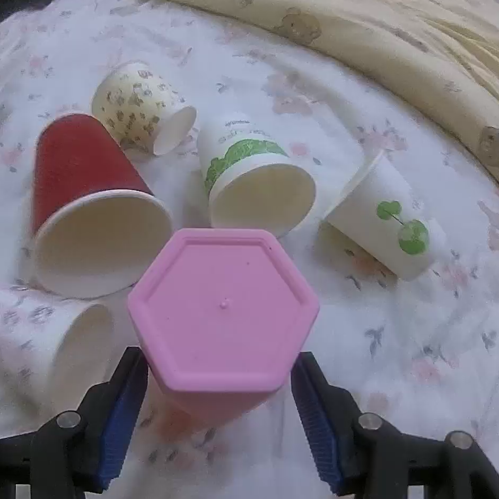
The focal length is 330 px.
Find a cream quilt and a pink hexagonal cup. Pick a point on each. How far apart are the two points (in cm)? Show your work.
Cream quilt: pixel (438, 38), depth ≈ 32.1 cm
Pink hexagonal cup: pixel (223, 311), depth ≈ 8.4 cm
Gap across the image ≈ 51.3 cm
Depth gap = 32.1 - 8.4 = 23.7 cm
Straight-line distance = √(gap across the image² + depth gap²) = √(51.3² + 23.7²) = 56.5 cm
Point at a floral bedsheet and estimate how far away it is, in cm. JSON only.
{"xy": [491, 345], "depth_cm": 20.4}
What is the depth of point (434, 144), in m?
0.287
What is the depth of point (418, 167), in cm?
27.0
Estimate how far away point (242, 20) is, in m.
0.377
